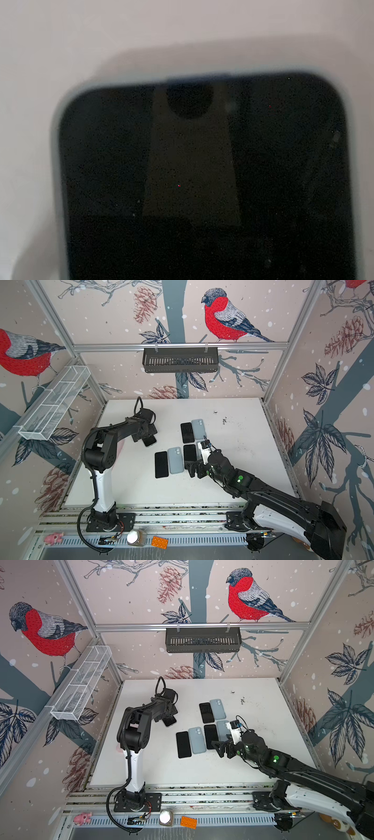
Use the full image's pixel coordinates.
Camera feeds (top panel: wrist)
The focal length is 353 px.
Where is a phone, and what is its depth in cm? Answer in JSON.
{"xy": [209, 232], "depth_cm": 8.6}
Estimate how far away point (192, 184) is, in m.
0.085
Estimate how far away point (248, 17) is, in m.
0.094
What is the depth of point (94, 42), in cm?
9.4
